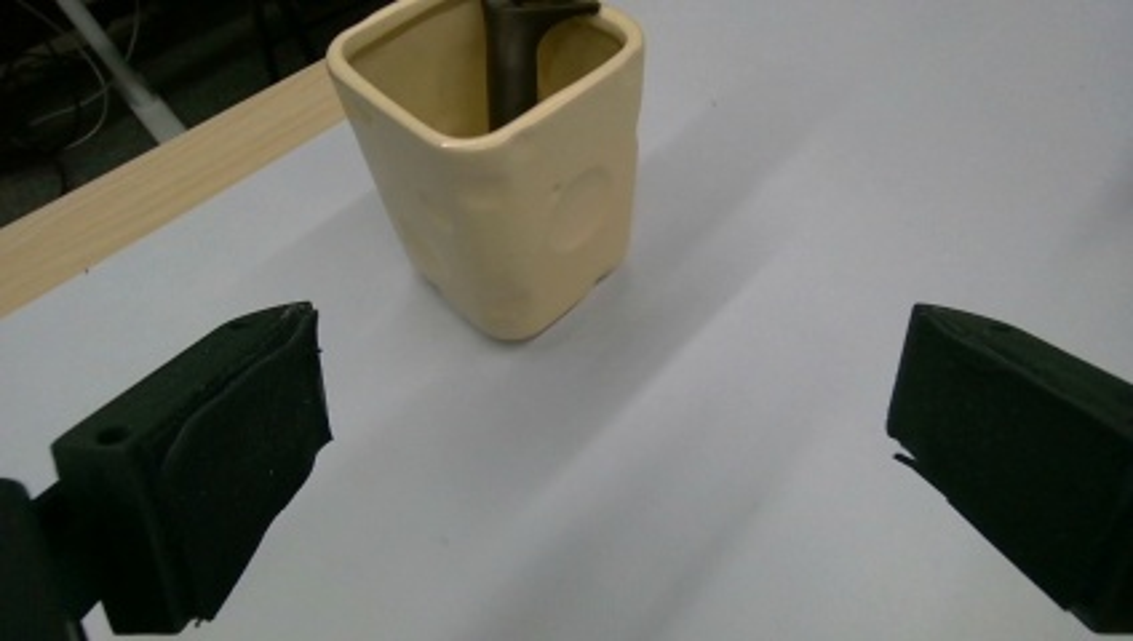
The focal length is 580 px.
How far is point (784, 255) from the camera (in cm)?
26.7
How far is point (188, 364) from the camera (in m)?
0.072
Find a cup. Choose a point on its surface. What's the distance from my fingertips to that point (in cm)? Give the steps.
Where the fingertips would meet: at (618, 330), depth ~ 11.2 cm
Cup: at (509, 196), depth ~ 17.3 cm
Forward = object depth - fingertip depth = 17.3 - 11.2 = 6.1 cm
Right of the fingertips ~ -2.7 cm
Down from the fingertips ~ -3.9 cm
Total distance = sqrt(forward**2 + right**2 + down**2) = sqrt(6.1**2 + (-2.7)**2 + (-3.9)**2) = 7.7 cm
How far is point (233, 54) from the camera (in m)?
1.507
